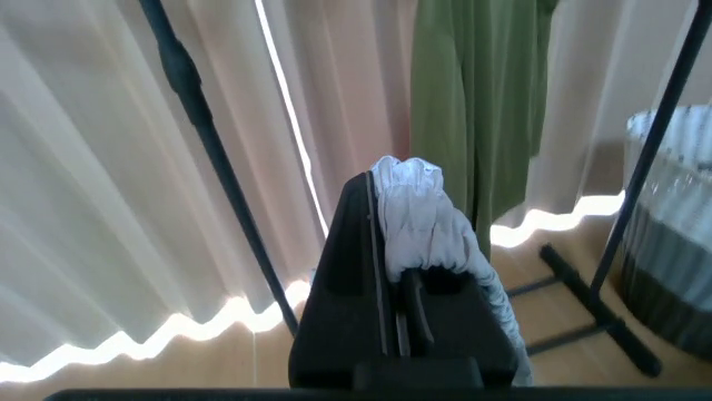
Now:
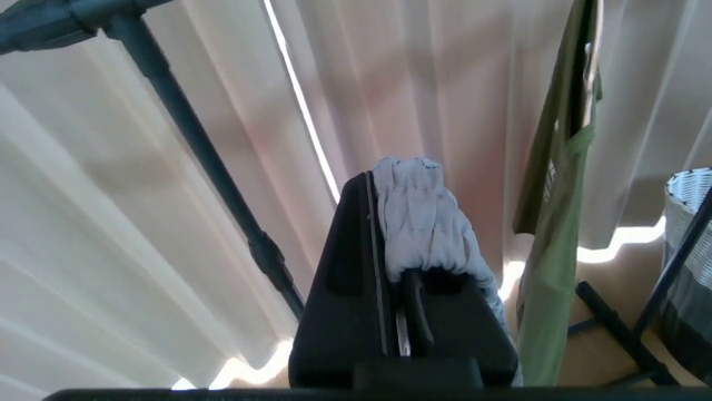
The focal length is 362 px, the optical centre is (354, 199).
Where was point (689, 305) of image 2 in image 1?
[645, 248]
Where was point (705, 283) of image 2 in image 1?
[661, 217]
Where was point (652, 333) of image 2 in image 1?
[611, 289]
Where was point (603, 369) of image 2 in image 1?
[562, 324]
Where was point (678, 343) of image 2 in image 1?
[635, 296]
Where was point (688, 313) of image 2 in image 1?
[643, 257]
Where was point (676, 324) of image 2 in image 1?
[633, 274]
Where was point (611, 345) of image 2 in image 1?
[571, 303]
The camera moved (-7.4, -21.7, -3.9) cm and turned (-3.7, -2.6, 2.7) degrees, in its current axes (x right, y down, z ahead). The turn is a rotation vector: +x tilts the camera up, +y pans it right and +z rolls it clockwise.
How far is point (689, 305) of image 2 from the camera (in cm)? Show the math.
In image 1: (645, 248)
Lens distortion: small
Without the rotation = (645, 248) rotated by (3.7, 2.6, -2.7) degrees = (673, 211)
Shift in y = 211 - 305 = -94 px
Pixels from centre = 211 - 199 = 12 px
Depth = (focal length × move down - pixels from centre × move ahead) / shift = (362 × (-21.7) - 12 × (-3.9)) / (-94) = (-7855.4 - (-46.8)) / (-94) = -7808.6 / (-94) = 83.1 cm
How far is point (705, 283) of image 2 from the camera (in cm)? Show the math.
In image 1: (661, 217)
Lens distortion: small
Without the rotation = (661, 217) rotated by (3.7, 2.6, -2.7) degrees = (690, 178)
Shift in y = 178 - 283 = -105 px
Pixels from centre = 178 - 199 = -21 px
Depth = (focal length × move down - pixels from centre × move ahead) / shift = (362 × (-21.7) - (-21) × (-3.9)) / (-105) = (-7855.4 - 81.9) / (-105) = -7937.3 / (-105) = 75.6 cm
